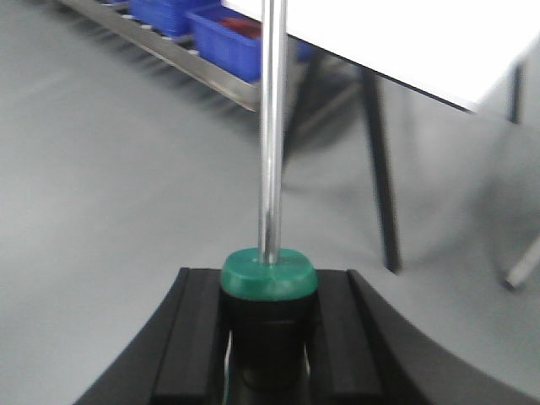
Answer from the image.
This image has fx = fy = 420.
Question: Please tell me the depth of the spot at [104, 216] as seen from the camera. Use m.
Answer: Maybe 1.58 meters.

Question: What's the straight distance from the spot at [429, 135] over to the spot at [422, 24] in m?
Answer: Straight line: 0.93 meters.

Question: Which lies at a shorter distance from the camera: the spot at [225, 365] or the spot at [490, 152]?
Answer: The spot at [225, 365] is nearer.

Question: What depth would a depth sensor at the camera report for the spot at [158, 66] in m?
Answer: Its depth is about 2.32 meters.

Question: camera to the spot at [429, 135] distance pls
Use m.
Answer: 1.81 meters from the camera.

Question: The spot at [79, 57] — depth in m?
Answer: 2.42 meters, roughly.

